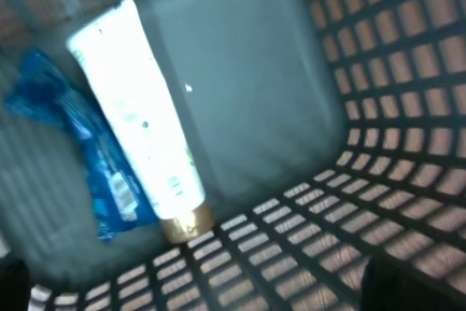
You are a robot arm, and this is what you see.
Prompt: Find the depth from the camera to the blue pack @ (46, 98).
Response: 28.7cm

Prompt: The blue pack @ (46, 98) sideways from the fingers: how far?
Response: Left by 11.8cm

